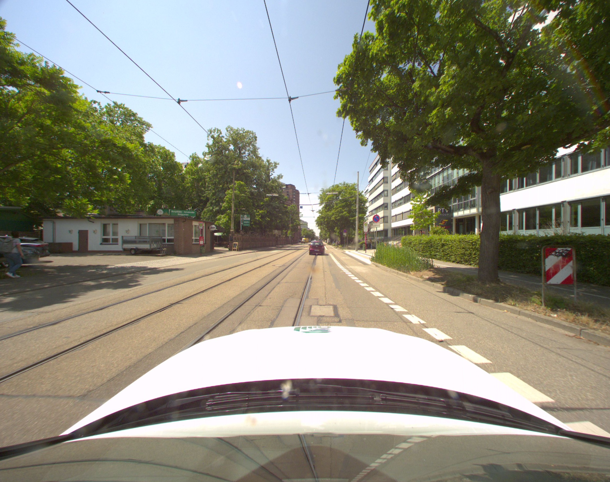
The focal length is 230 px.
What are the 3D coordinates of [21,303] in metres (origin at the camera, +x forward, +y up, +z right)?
(5.50, -1.51, -6.94)

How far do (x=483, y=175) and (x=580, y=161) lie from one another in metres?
14.5

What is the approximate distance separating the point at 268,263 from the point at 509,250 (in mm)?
12623

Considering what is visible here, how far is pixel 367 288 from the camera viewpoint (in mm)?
7273

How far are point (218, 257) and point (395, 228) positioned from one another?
142 feet

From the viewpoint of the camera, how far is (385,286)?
7.68 metres

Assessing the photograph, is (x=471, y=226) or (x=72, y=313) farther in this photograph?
(x=471, y=226)

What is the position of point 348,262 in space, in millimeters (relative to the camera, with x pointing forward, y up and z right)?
(16477, -1599, 2807)

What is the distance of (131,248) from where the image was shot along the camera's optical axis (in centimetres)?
1877

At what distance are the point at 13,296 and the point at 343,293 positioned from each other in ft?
29.6

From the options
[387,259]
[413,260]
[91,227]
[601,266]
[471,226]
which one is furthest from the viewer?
[471,226]

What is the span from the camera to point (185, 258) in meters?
19.0

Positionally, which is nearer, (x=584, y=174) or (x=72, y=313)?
(x=72, y=313)

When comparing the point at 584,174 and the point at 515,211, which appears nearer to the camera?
the point at 584,174

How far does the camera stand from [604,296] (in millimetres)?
5866

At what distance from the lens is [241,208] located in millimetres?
36522

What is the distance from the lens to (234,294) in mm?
6385

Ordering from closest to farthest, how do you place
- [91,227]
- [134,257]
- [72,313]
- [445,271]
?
1. [72,313]
2. [445,271]
3. [134,257]
4. [91,227]

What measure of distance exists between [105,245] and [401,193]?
46.4m

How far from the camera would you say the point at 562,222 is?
13.5 meters

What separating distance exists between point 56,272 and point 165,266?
14.2 ft

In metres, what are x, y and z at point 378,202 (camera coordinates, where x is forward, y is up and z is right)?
(58.02, 9.27, 17.69)

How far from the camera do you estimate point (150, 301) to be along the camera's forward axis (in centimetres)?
568
